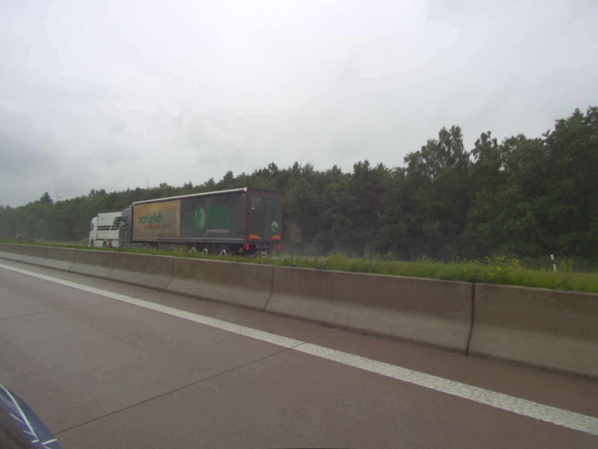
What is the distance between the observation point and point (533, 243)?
38.9 m

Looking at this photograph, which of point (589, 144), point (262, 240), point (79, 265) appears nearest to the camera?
point (79, 265)

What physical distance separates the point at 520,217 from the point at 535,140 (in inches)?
516

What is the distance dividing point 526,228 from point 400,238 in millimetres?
15397

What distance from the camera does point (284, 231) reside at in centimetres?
1827

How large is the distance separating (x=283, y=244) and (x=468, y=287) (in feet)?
47.4

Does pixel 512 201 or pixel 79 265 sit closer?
pixel 79 265

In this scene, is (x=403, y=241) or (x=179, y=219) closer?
(x=179, y=219)

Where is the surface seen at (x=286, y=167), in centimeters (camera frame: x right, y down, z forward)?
(-59, -275, 1842)

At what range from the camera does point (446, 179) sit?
5155 centimetres

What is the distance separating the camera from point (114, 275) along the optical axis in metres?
11.1

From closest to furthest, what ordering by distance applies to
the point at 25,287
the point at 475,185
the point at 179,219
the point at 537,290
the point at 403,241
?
the point at 537,290, the point at 25,287, the point at 179,219, the point at 403,241, the point at 475,185

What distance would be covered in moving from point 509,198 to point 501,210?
1901mm

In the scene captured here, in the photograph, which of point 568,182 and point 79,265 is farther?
point 568,182

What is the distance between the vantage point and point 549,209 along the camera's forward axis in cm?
3846

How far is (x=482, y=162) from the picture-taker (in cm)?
5385

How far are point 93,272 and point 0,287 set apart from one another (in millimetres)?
2348

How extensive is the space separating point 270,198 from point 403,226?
34.9 meters

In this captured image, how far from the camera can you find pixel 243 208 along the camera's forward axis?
19.8 m

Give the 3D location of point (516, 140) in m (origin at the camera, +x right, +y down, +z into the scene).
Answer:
(30.46, -11.42, 50.89)

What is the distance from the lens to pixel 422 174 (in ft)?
178

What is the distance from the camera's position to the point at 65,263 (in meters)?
14.4

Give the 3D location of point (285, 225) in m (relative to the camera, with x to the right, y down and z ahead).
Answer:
(-0.65, 0.06, 18.54)
